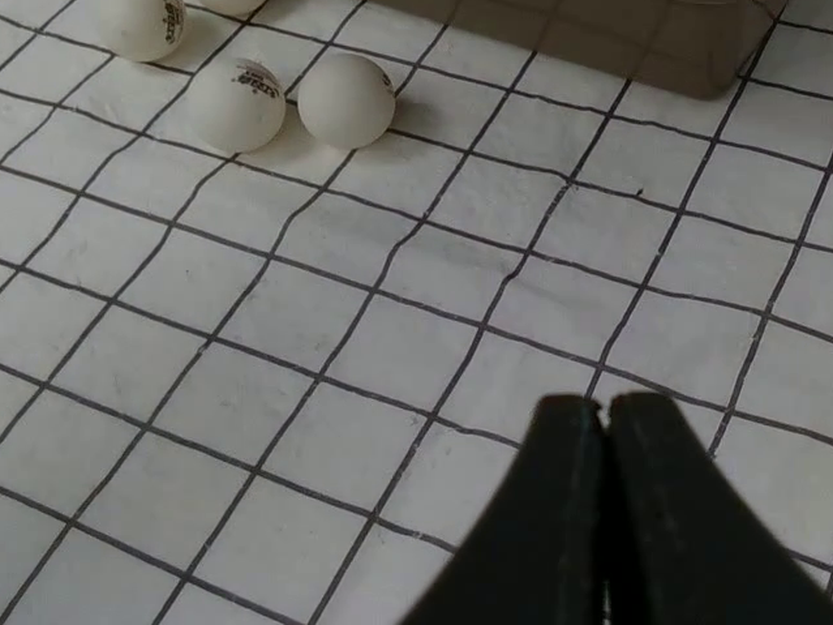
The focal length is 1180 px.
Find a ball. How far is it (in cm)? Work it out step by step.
Position in the image: (344, 94)
Endpoints: (312, 67), (380, 135)
Size in pixels = √((380 − 312)² + (135 − 67)²) = 96 px
Actual size ≈ 4.0 cm
Distance = focal length × actual size / size in pixels = 1180 × 4.0 / 96 = 49.2 cm
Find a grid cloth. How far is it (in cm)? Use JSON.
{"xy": [129, 375], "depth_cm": 45.1}
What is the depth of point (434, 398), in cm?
42.9
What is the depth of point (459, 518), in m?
0.396
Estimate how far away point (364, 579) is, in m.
0.385
